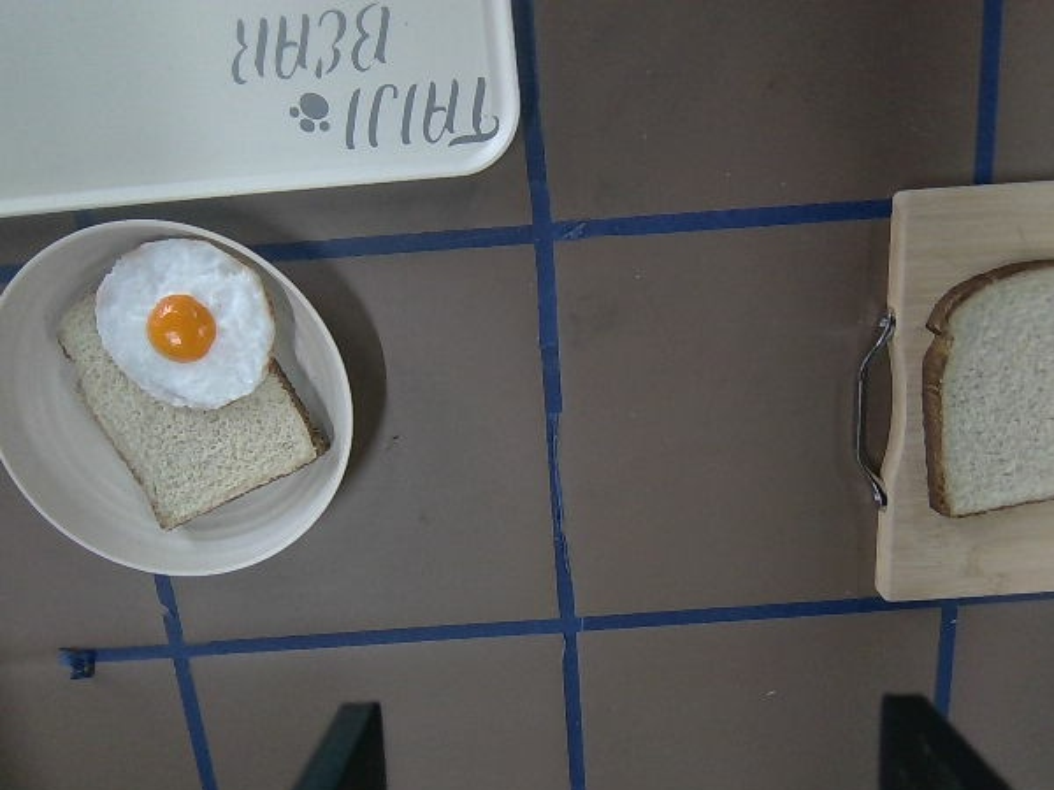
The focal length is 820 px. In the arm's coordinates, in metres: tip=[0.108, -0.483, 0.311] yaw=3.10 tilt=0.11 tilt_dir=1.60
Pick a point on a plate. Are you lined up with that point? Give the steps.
Plate: pixel (57, 452)
Where the gripper would land: (582, 401)
Offset right in the image ≈ -0.300 m
Offset up in the image ≈ -0.020 m
Image right, in the arm's axes = (cos(yaw), sin(yaw)) = (cos(3.10), sin(3.10)) = (-0.999, 0.042)
Image up, in the arm's axes = (-sin(yaw), cos(yaw)) = (-0.042, -0.999)
Move = offset right × image right + offset up × image up = -0.300 × (-0.999, 0.042) + (-0.020) × (-0.042, -0.999) = (0.301, 0.007) m
Target = tip + move = (0.108, -0.483) + (0.301, 0.007) = (0.409, -0.476) m
Distance to move = √(0.301² + 0.007²) = 0.301 m
Lined up (within 0.02 m)? 0.301 ≥ 0.02, so no
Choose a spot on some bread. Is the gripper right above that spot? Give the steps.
Bread: pixel (1025, 359)
Where the gripper would land: (582, 401)
Offset right in the image ≈ 0.237 m
Offset up in the image ≈ 0.022 m
Image right, in the arm's axes = (cos(yaw), sin(yaw)) = (cos(3.10), sin(3.10)) = (-0.999, 0.042)
Image up, in the arm's axes = (-sin(yaw), cos(yaw)) = (-0.042, -0.999)
Move = offset right × image right + offset up × image up = 0.237 × (-0.999, 0.042) + 0.022 × (-0.042, -0.999) = (-0.238, -0.012) m
Target = tip + move = (0.108, -0.483) + (-0.238, -0.012) = (-0.130, -0.495) m
Distance to move = √((-0.238)² + (-0.012)²) = 0.238 m
Lined up (within 0.02 m)? 0.238 ≥ 0.02, so no
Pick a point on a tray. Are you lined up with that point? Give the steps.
Tray: pixel (137, 100)
Where the gripper would land: (582, 401)
Offset right in the image ≈ -0.226 m
Offset up in the image ≈ 0.167 m
Image right, in the arm's axes = (cos(yaw), sin(yaw)) = (cos(3.10), sin(3.10)) = (-0.999, 0.042)
Image up, in the arm's axes = (-sin(yaw), cos(yaw)) = (-0.042, -0.999)
Move = offset right × image right + offset up × image up = -0.226 × (-0.999, 0.042) + 0.167 × (-0.042, -0.999) = (0.219, -0.176) m
Target = tip + move = (0.108, -0.483) + (0.219, -0.176) = (0.327, -0.659) m
Distance to move = √(0.219² + (-0.176)²) = 0.281 m
Lined up (within 0.02 m)? 0.281 ≥ 0.02, so no
